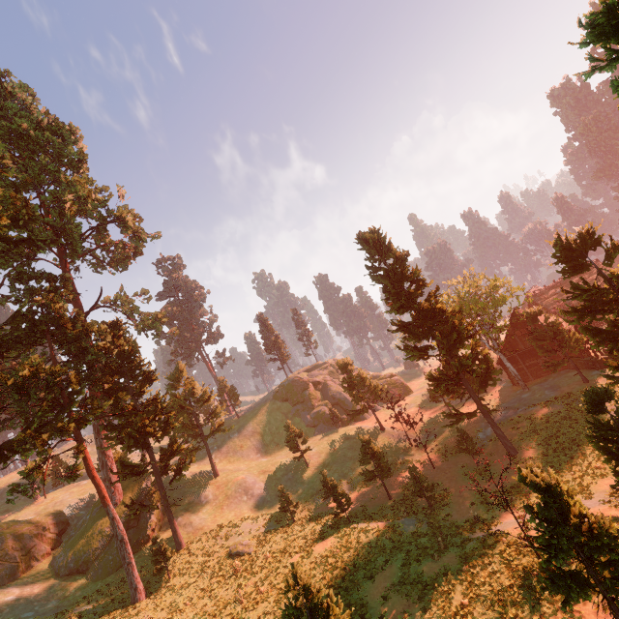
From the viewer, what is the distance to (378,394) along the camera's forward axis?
4338 cm

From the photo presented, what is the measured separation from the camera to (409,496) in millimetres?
28391

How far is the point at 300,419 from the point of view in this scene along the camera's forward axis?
5353cm

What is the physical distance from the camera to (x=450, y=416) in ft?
91.6

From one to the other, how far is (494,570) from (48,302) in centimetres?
3897

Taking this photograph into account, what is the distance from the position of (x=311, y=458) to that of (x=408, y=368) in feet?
145

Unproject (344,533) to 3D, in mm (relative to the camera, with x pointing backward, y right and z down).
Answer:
(-24422, 2786, 17668)

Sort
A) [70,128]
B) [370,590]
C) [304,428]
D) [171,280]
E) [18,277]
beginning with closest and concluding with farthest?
[370,590]
[18,277]
[70,128]
[304,428]
[171,280]

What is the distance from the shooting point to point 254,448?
5038 centimetres

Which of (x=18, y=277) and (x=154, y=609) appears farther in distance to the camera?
(x=18, y=277)

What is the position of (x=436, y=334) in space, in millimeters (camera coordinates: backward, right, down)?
(-32531, 13368, 2592)

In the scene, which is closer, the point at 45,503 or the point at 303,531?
the point at 303,531

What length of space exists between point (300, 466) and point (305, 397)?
15575 millimetres

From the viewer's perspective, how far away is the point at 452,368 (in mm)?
30422

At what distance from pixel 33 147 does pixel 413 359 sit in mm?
49237

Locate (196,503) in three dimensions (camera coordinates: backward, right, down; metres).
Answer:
(-37.38, -13.61, 23.42)

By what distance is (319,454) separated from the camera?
42219 mm

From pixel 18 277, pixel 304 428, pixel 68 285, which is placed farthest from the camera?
pixel 304 428

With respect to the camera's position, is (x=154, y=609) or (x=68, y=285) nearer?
(x=154, y=609)

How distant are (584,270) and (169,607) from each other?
36216 mm

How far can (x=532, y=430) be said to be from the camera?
2850 centimetres

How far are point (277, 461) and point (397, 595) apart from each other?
90.8 feet

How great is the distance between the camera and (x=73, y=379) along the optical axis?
25047mm
